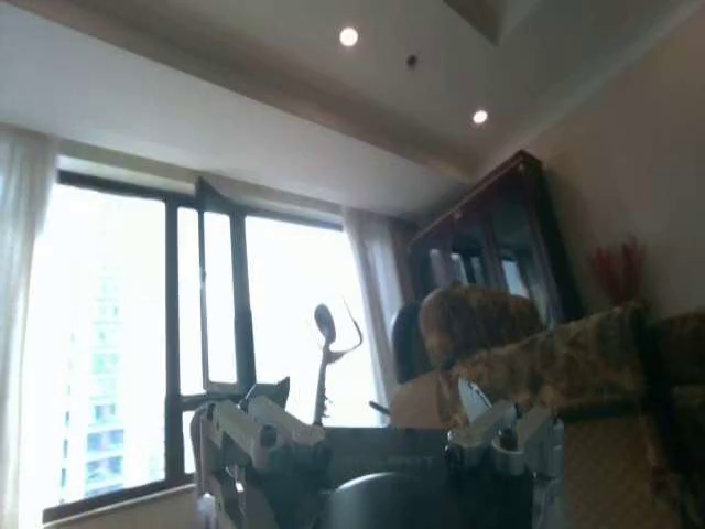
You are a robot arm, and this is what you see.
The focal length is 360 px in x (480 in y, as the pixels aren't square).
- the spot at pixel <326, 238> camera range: 401.1 cm
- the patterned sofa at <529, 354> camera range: 116.3 cm
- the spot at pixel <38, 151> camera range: 248.6 cm
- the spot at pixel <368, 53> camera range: 249.8 cm
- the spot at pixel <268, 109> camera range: 247.0 cm
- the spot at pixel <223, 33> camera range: 220.1 cm
